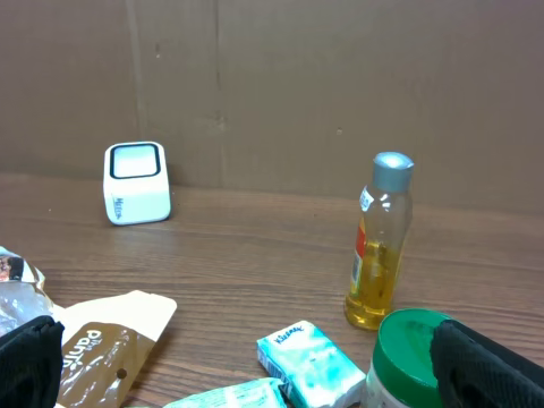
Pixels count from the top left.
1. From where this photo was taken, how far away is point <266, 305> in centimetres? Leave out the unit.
38
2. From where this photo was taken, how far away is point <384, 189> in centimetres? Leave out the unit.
30
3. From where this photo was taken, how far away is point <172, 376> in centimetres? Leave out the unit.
30
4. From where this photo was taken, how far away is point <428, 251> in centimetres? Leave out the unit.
48
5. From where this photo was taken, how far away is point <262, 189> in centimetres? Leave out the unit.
64
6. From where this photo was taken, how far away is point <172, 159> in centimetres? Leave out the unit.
65
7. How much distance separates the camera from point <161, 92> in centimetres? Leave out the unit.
60
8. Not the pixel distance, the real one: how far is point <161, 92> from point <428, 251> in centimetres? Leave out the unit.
47
